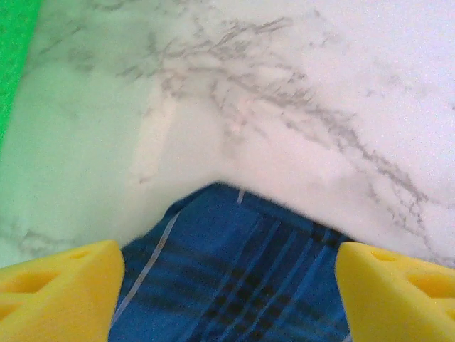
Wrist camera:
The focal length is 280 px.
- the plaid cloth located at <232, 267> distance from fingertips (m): 0.061
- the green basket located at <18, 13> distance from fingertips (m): 0.147
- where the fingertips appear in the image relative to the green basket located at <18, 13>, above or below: below
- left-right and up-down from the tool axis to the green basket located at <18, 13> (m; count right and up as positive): -0.100, 0.072
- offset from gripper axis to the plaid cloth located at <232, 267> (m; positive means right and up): 0.002, -0.048
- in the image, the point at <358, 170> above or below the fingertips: above
